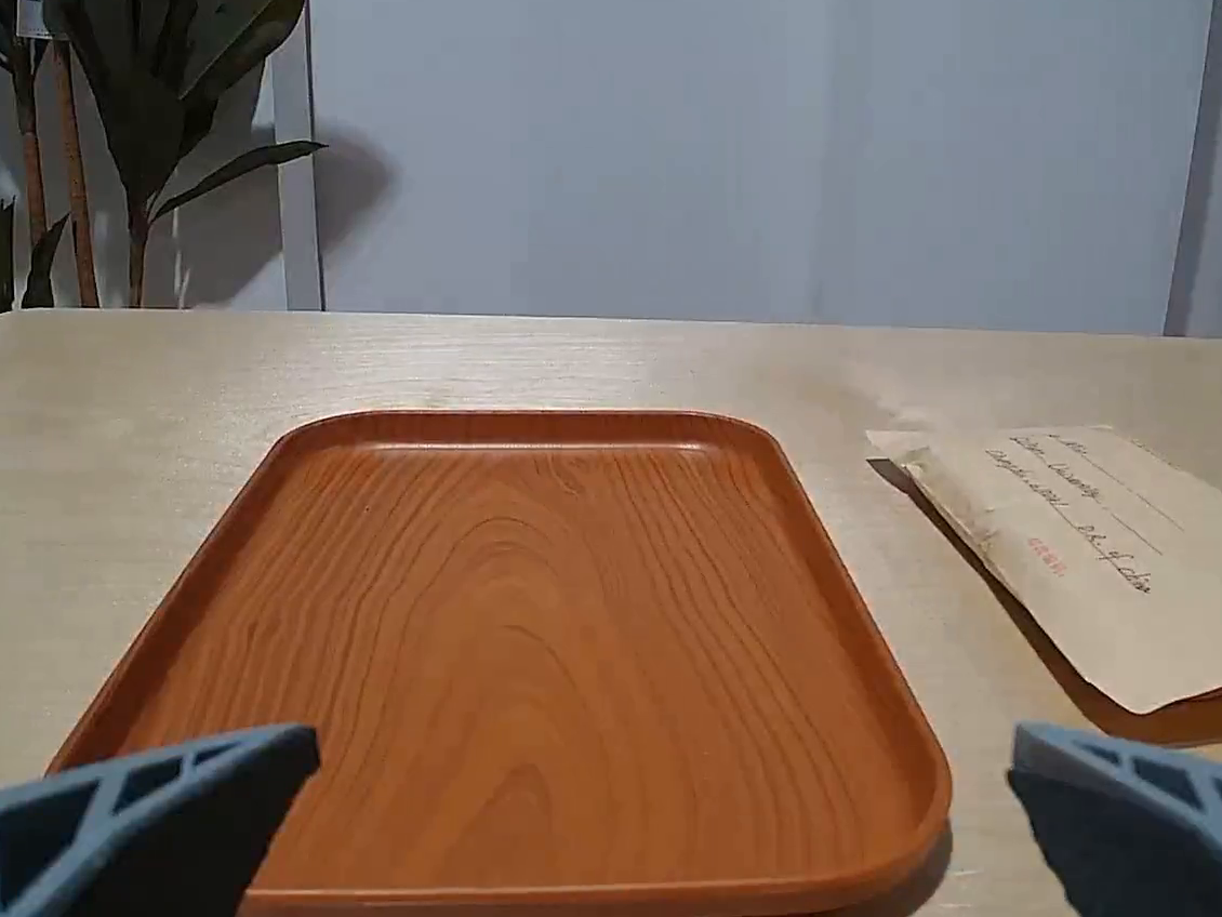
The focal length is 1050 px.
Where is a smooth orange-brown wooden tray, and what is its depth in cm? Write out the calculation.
Pixel: (589, 672)
Opposite edges: (111, 674), (893, 661)
Apparent span = sqrt((893 - 111)**2 + (674 - 661)**2) = 782 px
Real span ~ 17.3 cm
Distance = focal length * real span / apparent span = 1050 * 17.3 / 782 = 23.2 cm
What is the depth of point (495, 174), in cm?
161.3
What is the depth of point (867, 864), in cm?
17.5
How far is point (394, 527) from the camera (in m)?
0.311
